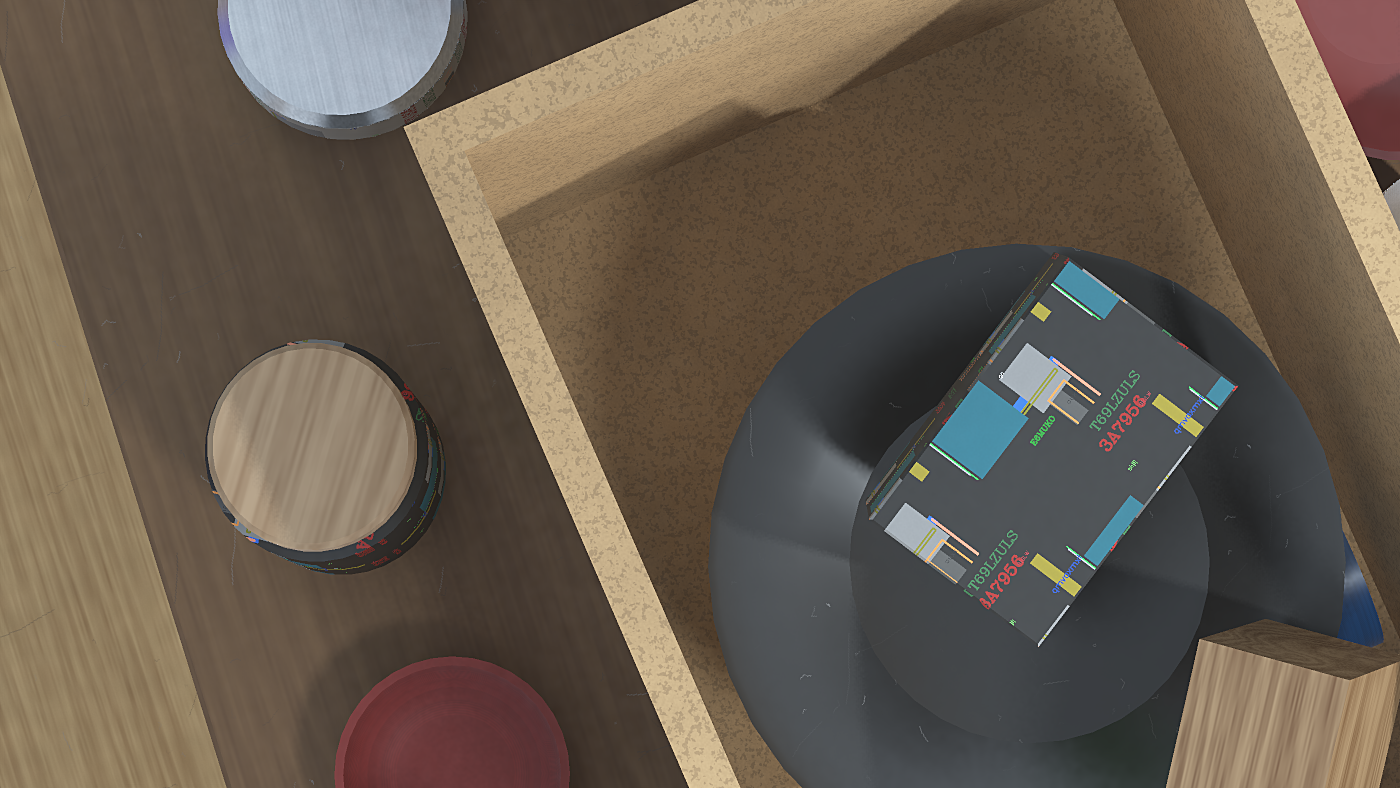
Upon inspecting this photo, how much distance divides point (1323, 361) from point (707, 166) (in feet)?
0.766

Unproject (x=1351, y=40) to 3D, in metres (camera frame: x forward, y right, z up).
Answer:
(1.457, 0.229, 0.124)

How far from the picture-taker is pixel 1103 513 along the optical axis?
1.251m

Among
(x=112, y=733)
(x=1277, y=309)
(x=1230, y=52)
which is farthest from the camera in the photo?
(x=112, y=733)

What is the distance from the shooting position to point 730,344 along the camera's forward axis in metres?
1.449

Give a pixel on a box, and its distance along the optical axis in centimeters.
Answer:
(1048, 447), 125.0 centimeters

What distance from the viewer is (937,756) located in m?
1.349

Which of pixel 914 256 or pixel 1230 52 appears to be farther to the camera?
pixel 914 256

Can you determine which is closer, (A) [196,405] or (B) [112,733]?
(A) [196,405]

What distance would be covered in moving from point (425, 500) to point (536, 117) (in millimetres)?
189

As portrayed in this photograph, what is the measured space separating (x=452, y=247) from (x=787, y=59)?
0.179 metres

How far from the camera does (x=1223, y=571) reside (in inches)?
52.41

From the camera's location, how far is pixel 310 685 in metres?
1.441

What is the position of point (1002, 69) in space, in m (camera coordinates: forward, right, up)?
(1.457, 0.107, 0.114)

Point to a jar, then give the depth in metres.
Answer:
(325, 457), 1.323 metres

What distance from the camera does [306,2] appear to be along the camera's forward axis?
4.681ft

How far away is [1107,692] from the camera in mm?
1342

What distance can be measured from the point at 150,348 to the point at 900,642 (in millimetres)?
292

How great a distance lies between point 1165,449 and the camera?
1250 mm
